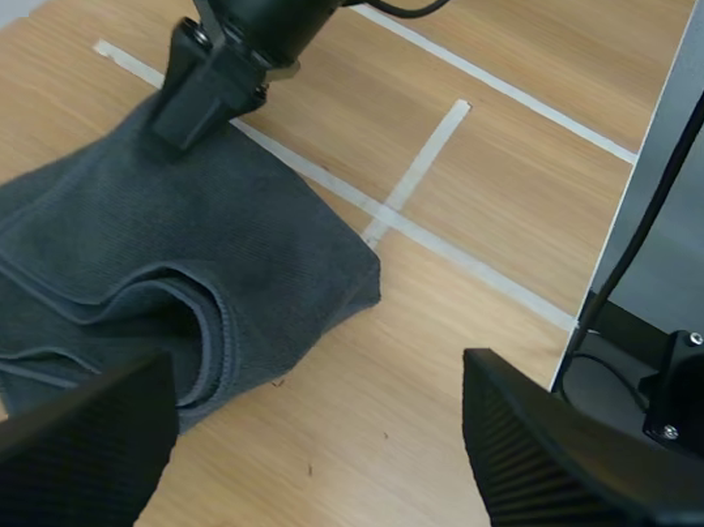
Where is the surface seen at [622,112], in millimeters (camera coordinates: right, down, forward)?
(232, -130, 420)

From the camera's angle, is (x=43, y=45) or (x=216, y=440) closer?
(x=216, y=440)

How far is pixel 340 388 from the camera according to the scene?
0.290m

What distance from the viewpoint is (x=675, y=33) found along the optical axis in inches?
18.84

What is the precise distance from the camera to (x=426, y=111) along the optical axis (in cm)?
38.3

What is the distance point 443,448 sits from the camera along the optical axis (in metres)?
0.286

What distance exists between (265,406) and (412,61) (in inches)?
11.23

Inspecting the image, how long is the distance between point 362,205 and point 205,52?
13.8 centimetres

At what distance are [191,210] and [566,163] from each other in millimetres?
278

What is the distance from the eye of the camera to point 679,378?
325mm

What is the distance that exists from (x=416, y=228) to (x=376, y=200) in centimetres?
3.3

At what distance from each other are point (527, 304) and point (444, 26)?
0.827ft

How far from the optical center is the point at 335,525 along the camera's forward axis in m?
0.262

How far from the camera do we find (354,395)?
0.289 meters

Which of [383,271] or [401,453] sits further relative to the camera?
[383,271]

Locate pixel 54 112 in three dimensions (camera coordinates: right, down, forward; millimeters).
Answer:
(-192, -98, 329)

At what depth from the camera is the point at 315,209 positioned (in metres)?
0.318

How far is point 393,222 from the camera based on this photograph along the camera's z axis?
0.339 metres

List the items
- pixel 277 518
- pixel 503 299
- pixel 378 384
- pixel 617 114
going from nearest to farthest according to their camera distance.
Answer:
1. pixel 277 518
2. pixel 378 384
3. pixel 503 299
4. pixel 617 114

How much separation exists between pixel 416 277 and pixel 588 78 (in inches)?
10.25

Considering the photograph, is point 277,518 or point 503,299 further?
point 503,299

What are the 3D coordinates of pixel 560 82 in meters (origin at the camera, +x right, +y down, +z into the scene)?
(0.179, -0.155, 0.421)

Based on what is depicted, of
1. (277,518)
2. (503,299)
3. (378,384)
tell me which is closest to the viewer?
(277,518)
